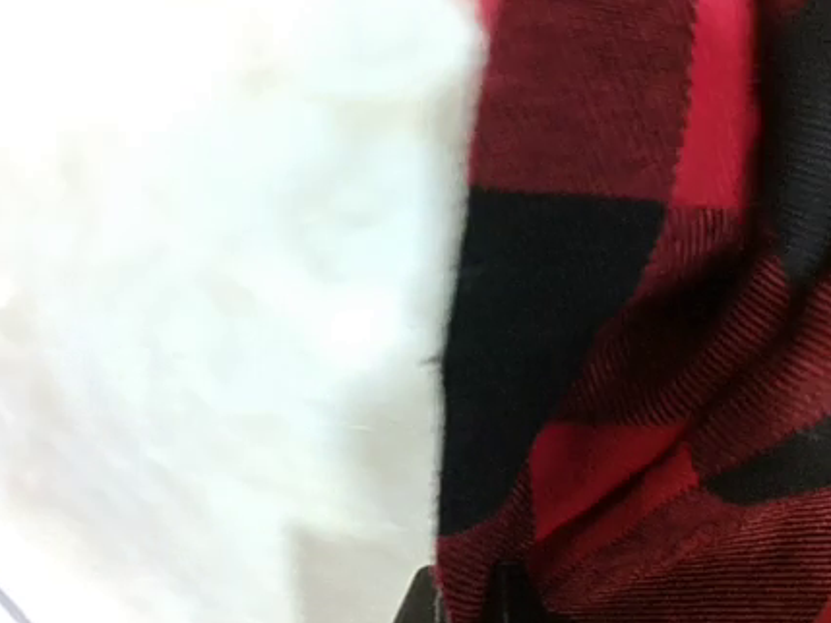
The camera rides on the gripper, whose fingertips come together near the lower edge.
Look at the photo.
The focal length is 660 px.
**Question:** Are my finger tips less than 2.9 centimeters off from the plaid? Reply YES or NO.
**Answer:** NO

